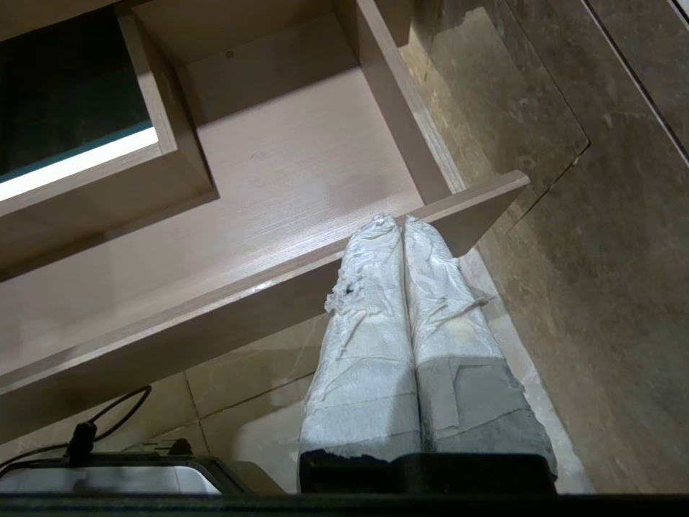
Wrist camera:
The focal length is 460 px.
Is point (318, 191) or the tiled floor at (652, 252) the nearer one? the tiled floor at (652, 252)
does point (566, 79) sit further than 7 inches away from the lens yes
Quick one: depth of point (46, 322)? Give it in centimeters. It's about 60.5 centimeters away.
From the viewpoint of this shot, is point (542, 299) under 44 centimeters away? no
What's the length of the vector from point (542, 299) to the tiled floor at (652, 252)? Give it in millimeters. Somewhere around 270 millimeters.
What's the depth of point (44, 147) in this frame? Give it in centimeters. It's about 70.8 centimeters away.
